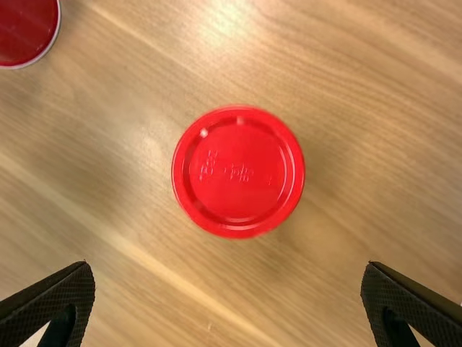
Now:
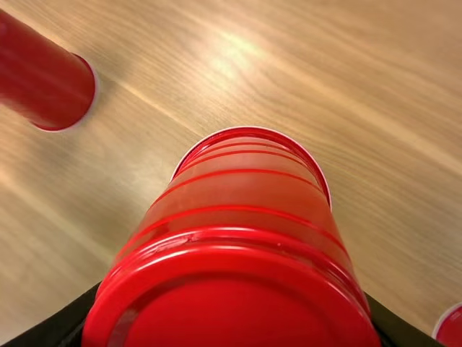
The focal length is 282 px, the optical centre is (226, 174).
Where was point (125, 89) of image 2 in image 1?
[94, 12]
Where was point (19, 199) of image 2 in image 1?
out of view
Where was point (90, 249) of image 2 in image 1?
[64, 208]
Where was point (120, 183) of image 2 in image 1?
[95, 130]
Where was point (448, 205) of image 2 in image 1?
out of view
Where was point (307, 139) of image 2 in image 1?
[323, 72]
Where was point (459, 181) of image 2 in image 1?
out of view
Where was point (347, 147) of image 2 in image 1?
[372, 81]
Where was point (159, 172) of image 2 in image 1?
[141, 116]
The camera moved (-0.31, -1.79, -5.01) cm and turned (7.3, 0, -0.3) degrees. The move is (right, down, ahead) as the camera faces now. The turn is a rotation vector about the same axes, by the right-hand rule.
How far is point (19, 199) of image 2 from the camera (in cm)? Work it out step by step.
Match in image 1: out of view, so can't triangulate
Estimated depth ≈ 31.2 cm
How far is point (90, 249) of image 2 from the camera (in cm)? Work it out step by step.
Match in image 1: (64, 208)
Lens distortion: small
Corrected for the turn = (64, 208) rotated by (-7.3, 0, 0.3) degrees = (60, 244)
Shift in x = 60 − 90 = -30 px
Pixels from centre = 60 − 226 = -166 px
Depth = (focal length × move right − pixels from centre × move ahead) / shift = (282 × (-0.31) − (-166) × (-5.01)) / (-30) = (-87.42 − 831.66) / (-30) = -919.08 / (-30) = 30.6 cm
